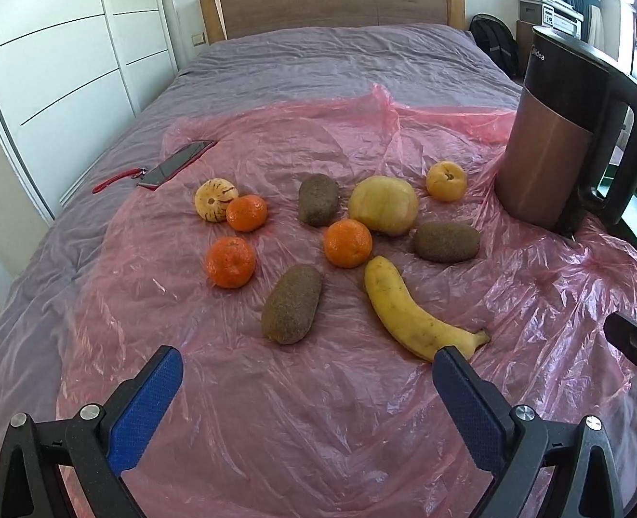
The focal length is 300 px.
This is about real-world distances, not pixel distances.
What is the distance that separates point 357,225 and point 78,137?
41.92 inches

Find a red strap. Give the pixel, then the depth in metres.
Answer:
(116,178), 0.459 metres

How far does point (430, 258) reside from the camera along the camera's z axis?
26.8 cm

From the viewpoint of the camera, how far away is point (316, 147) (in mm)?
395

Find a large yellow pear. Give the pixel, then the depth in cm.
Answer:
[383, 205], 27.3 cm

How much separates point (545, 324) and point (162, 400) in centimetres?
27.3

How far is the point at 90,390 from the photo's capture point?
191 mm

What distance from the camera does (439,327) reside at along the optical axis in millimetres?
202

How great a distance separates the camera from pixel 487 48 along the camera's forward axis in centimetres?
120.0

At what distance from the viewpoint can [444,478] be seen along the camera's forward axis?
13.4 cm

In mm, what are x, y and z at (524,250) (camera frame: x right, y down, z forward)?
(206, -9, 244)

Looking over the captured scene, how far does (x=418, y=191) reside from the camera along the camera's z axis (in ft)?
1.098

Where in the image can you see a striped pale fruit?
(215,192)

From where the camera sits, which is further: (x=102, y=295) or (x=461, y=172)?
(x=461, y=172)

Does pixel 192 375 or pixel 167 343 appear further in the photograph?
pixel 167 343

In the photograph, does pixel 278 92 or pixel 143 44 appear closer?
pixel 278 92

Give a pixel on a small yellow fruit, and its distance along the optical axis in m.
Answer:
(446,181), 0.311 m

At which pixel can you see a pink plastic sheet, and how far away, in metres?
[351, 419], 0.170 metres

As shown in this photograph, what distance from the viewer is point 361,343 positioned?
22.0 centimetres

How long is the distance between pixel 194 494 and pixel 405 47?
4.811 feet

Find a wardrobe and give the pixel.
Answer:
[52,58]

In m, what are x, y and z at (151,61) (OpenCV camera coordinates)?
(-0.878, -1.069, 1.135)

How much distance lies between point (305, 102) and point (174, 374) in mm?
532
